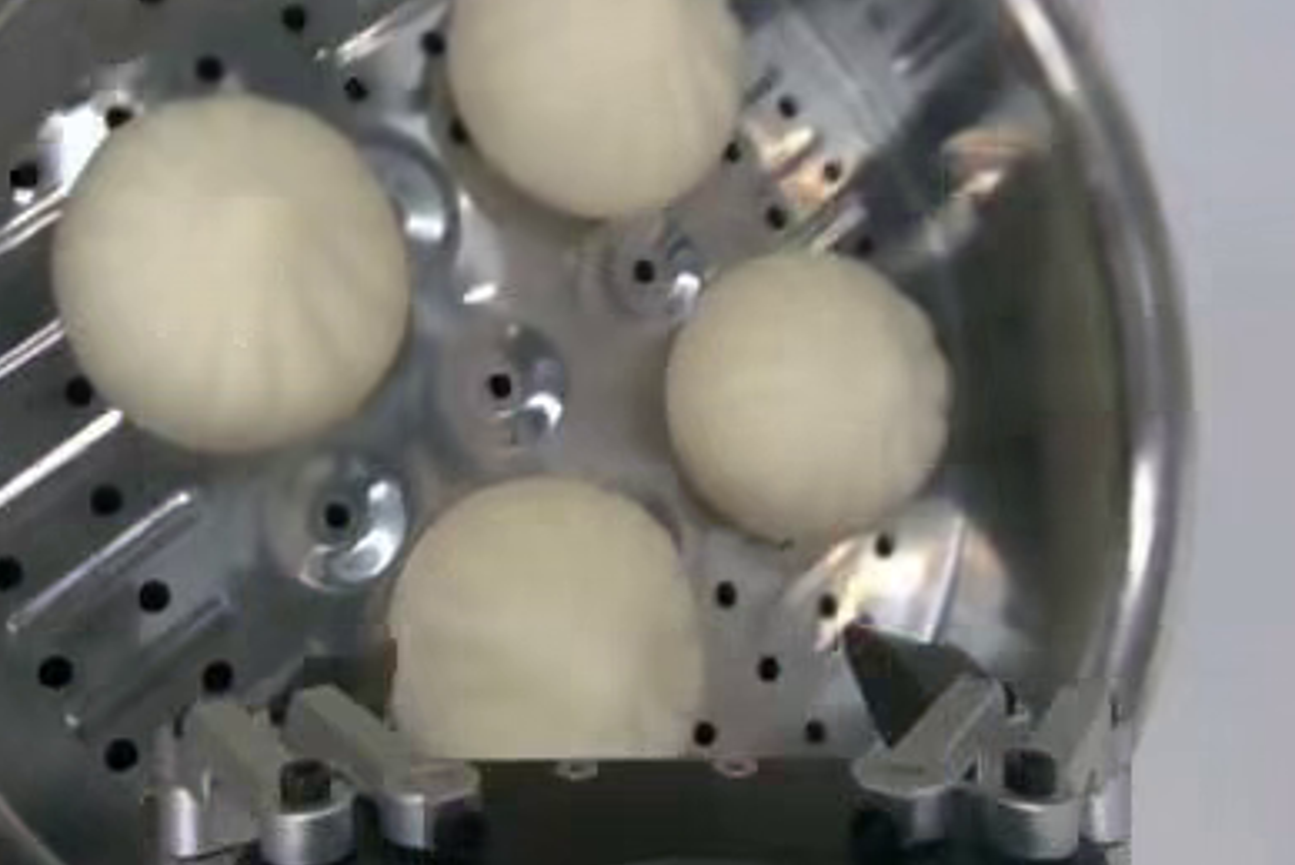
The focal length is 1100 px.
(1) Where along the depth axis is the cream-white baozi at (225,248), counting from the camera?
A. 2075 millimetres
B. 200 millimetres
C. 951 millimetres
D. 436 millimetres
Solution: B
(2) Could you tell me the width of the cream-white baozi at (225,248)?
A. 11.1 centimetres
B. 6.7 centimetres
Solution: B
